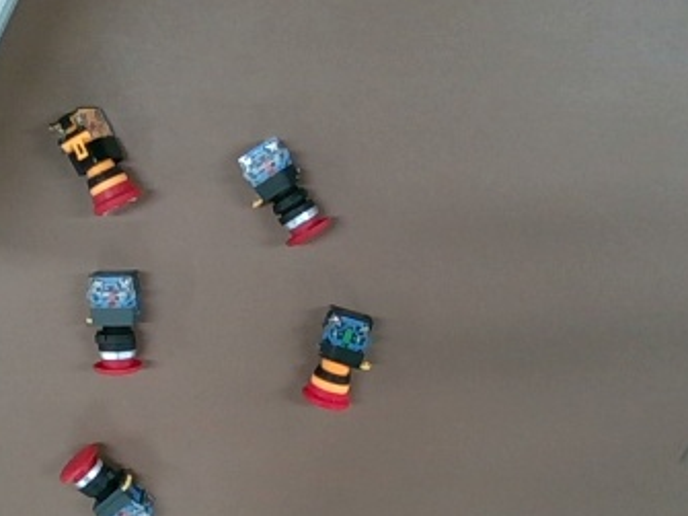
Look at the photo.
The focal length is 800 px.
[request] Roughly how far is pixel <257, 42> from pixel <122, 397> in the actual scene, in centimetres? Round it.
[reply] Around 30 centimetres.
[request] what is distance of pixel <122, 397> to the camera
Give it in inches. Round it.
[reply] Around 25 inches.
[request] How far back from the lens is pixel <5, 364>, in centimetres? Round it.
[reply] Around 61 centimetres.
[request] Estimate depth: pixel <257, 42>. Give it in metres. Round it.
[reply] Around 0.59 metres.
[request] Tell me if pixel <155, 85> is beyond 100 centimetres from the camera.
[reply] Nope.
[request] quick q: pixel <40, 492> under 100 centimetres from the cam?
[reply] Yep.
